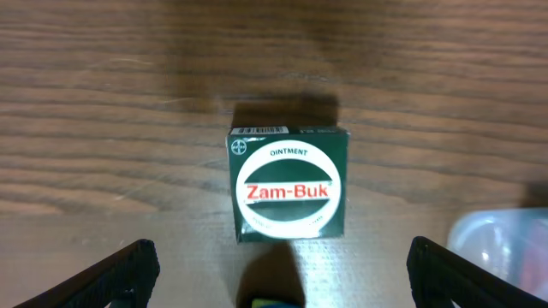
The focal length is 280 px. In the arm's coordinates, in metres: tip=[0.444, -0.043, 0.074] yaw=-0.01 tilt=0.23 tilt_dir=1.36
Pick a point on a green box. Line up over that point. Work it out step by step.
Green box: at (288, 161)
Where the gripper would land: (269, 194)
Gap right in the picture: about 0.009 m
Gap up in the picture: about 0.018 m
Picture right, in the arm's axes = (cos(yaw), sin(yaw)) = (cos(-0.01), sin(-0.01)) = (1.000, -0.010)
Picture up, in the arm's axes = (-sin(yaw), cos(yaw)) = (0.010, 1.000)
Move = gap right * picture right + gap up * picture up = 0.009 * (1.000, -0.010) + 0.018 * (0.010, 1.000) = (0.009, 0.018) m
Goal = tip + move = (0.444, -0.043) + (0.009, 0.018) = (0.453, -0.025) m
Length of the move = sqrt(0.009^2 + 0.018^2) = 0.02012 m
Lined up to begin with (within 0.02 m)? 0.02012 >= 0.02, so no
